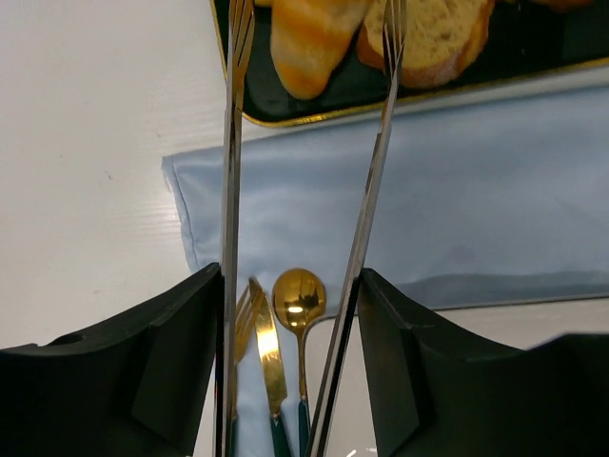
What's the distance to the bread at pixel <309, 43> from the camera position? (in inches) The distance between the lens and the bread at pixel <309, 43> is 8.7 in.
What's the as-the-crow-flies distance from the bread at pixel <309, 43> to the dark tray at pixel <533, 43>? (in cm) From the bread at pixel <309, 43> to the dark tray at pixel <533, 43> it is 15.1 cm.
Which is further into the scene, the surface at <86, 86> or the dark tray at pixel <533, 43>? Between the surface at <86, 86> and the dark tray at pixel <533, 43>, the more distant from the lens is the surface at <86, 86>.
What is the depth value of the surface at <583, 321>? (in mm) In this image, the depth of the surface at <583, 321> is roughly 245 mm.
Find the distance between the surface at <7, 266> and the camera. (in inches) The surface at <7, 266> has a depth from the camera of 12.3 in.
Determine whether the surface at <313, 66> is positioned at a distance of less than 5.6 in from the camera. no
